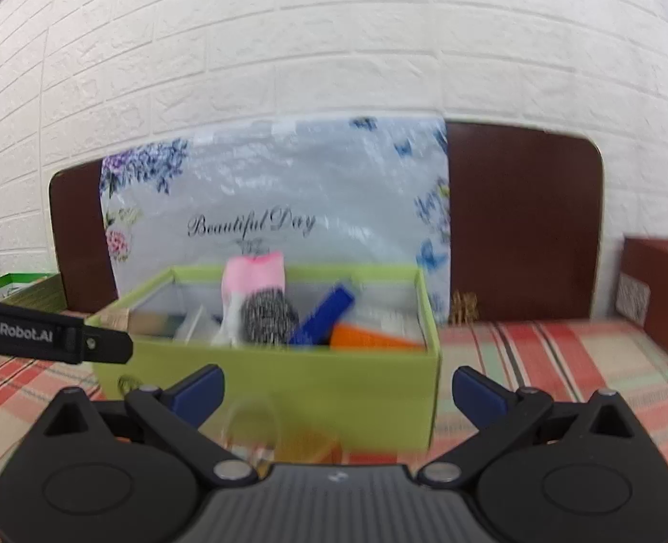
Give me the range from the camera to the spot at (284, 382). Use mm. A rough figure will do. Write numbers in words.
Two hundred eleven millimetres.
What is the distance between the camera and the blue medicine box near (322, 315), in mm? A rough figure will do. Write numbers in words.
Two hundred forty-three millimetres.
Tell me how far into the scene the spot at (492, 365) sits, measured from the camera. Use mm. A rough figure will do. Write numbers in words.
Three hundred sixteen millimetres.
What's the distance from my viewpoint to the spot at (459, 351), in mm? A rough figure will do. Write numbers in words.
Three hundred forty-seven millimetres.
Along the viewing direction, how far away is the spot at (135, 431), in mm? A rough figure will do. Write numbers in words.
Seventy-five millimetres.
What's the depth to the spot at (199, 295), in mm? A rough figure will do. Write numbers in words.
Three hundred eighty-three millimetres.
